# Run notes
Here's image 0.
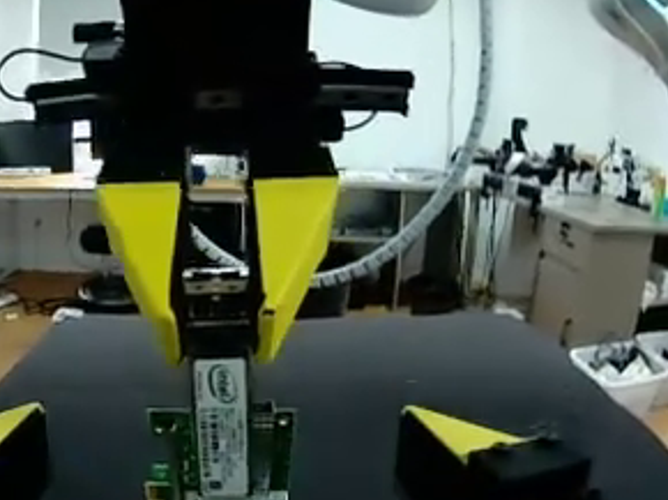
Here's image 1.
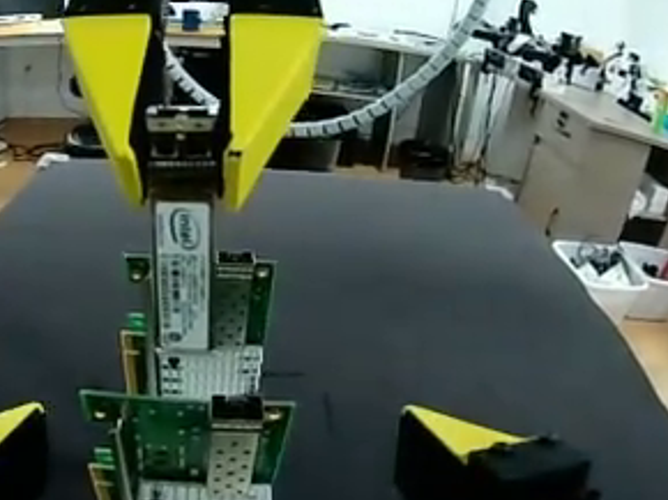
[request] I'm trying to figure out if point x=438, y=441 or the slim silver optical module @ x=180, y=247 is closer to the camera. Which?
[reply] point x=438, y=441
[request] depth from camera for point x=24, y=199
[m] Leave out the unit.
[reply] 0.49
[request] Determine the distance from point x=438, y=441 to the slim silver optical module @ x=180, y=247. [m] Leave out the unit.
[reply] 0.08
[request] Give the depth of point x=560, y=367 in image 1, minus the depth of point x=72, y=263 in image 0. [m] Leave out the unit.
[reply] -2.52
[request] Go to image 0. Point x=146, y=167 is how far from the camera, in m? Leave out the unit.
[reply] 0.15
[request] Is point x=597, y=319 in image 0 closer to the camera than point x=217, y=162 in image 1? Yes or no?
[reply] no
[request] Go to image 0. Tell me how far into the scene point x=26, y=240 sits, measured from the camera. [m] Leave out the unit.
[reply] 2.85
